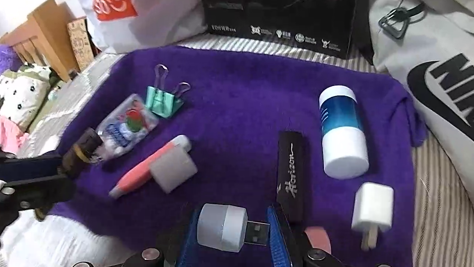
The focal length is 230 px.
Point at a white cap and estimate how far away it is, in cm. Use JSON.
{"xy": [170, 170], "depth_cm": 17.5}
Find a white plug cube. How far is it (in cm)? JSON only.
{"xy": [373, 210], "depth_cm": 13.3}
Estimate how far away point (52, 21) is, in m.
0.53
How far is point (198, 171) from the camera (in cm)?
20.0
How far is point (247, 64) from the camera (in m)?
0.23
